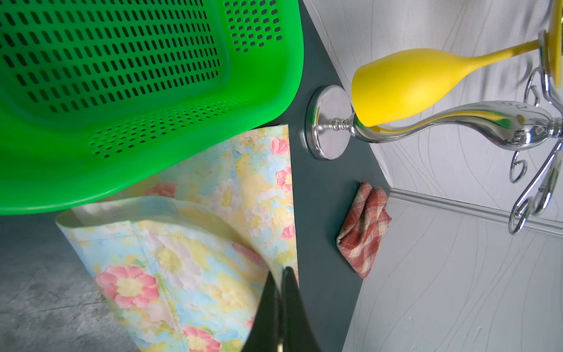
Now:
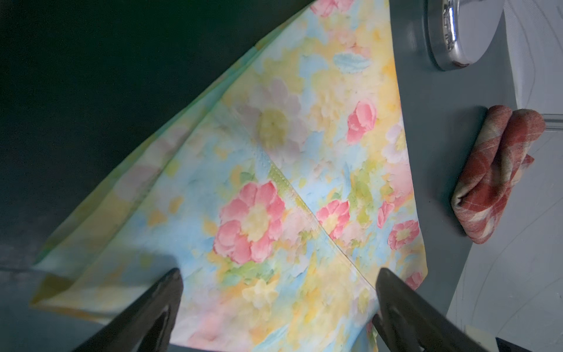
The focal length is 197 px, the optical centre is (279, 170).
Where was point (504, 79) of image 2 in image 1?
[371, 166]
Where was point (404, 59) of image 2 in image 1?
[292, 154]
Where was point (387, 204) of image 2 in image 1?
[277, 232]
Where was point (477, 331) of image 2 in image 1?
out of view
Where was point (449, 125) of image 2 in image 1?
[329, 191]
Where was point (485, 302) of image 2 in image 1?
[370, 328]
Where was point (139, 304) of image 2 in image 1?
on the gripper
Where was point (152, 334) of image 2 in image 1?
on the gripper
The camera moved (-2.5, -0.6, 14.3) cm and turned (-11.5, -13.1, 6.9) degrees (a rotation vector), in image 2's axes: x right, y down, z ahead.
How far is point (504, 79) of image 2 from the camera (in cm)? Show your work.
Same point in image 1: (371, 166)
Lens distortion: small
Without the rotation = (371, 166) rotated by (11.5, 13.1, -6.9) degrees = (434, 105)
Disparity in x = 434 - 504 = -70 px
Pixels from centre = 434 - 279 = 155 px
Depth = (focal length * move right - pixels from centre * move ahead) / disparity = (197 * (-2.5) - 155 * 14.3) / (-70) = (-492.5 - 2216.5) / (-70) = -2709 / (-70) = 38.7 cm
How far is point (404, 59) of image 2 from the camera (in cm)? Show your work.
Same point in image 1: (292, 154)
Lens distortion: small, but non-square pixels can throw off triangulation
Estimated depth ~ 19.1 cm
